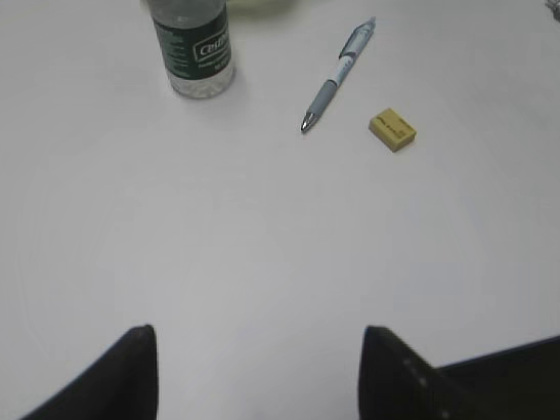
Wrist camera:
- After exchanging the two side halves of this picture, would the right half contain the bottle @ <189, 26>?
= yes
- With x increasing to the right across the image, is the x-coordinate of the small yellow eraser block @ <387, 125> less than that of the bottle @ <189, 26>?
= no
- Cropping away the lower part of the picture bit by bit, which of the bottle @ <189, 26> or the small yellow eraser block @ <387, 125> is the last to remain?
= the bottle
